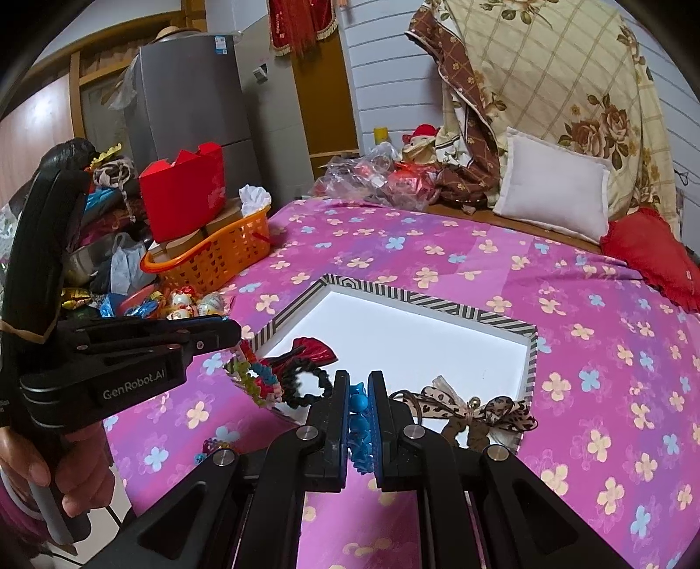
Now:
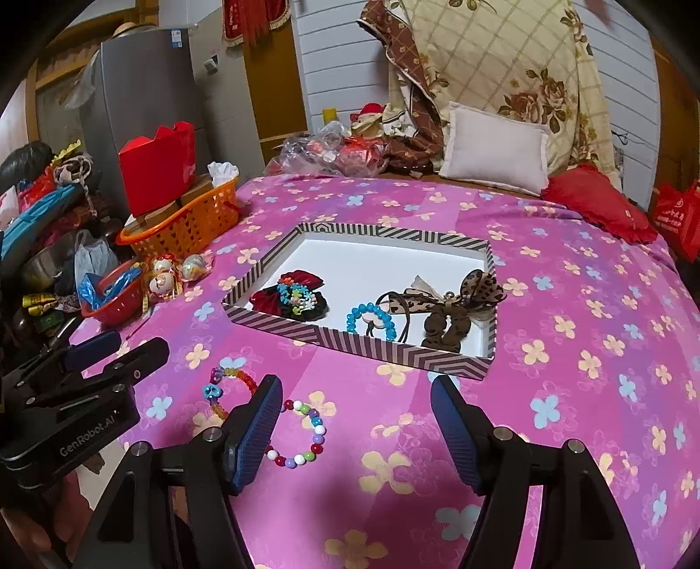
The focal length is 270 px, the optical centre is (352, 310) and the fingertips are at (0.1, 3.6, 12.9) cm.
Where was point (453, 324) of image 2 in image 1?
[468, 444]
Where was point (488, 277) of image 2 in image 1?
[518, 409]
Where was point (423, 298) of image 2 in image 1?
[441, 405]
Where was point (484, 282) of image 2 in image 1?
[513, 411]
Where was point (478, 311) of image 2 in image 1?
[502, 431]
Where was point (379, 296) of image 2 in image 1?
[392, 393]
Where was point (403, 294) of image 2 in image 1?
[420, 395]
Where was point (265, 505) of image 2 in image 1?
out of view
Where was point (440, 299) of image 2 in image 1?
[461, 407]
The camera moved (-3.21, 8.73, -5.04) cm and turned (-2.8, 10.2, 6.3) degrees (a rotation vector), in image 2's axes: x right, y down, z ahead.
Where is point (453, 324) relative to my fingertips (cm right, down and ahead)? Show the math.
In image 1: (468, 444)
Lens distortion: too large to triangulate
Depth ≈ 27.5 cm
Right of the camera ≈ 10.8 cm
Down from the camera ≈ 1.4 cm
From the fingertips = (right, down, depth) − fingertips = (10.8, 1.4, 27.5) − (0.1, 3.6, 12.9) = (10.7, -2.2, 14.6) cm
If I closed now, would that point be between the fingertips? no
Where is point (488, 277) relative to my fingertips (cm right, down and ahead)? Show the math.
In image 1: (518, 409)
Lens distortion: too large to triangulate
Depth ≈ 24.6 cm
Right of the camera ≈ 13.6 cm
Down from the camera ≈ -3.3 cm
From the fingertips = (right, down, depth) − fingertips = (13.6, -3.3, 24.6) − (0.1, 3.6, 12.9) = (13.5, -6.9, 11.7) cm
If I closed now, would that point be between the fingertips? no
